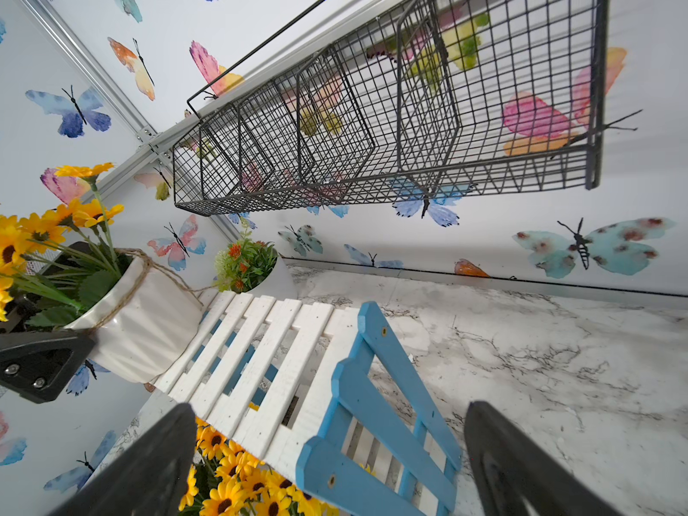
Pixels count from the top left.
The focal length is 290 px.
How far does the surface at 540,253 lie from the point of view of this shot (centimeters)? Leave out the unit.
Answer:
44.7
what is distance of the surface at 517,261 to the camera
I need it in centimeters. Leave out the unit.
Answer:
47.7
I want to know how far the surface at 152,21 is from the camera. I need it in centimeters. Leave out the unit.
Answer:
45.0
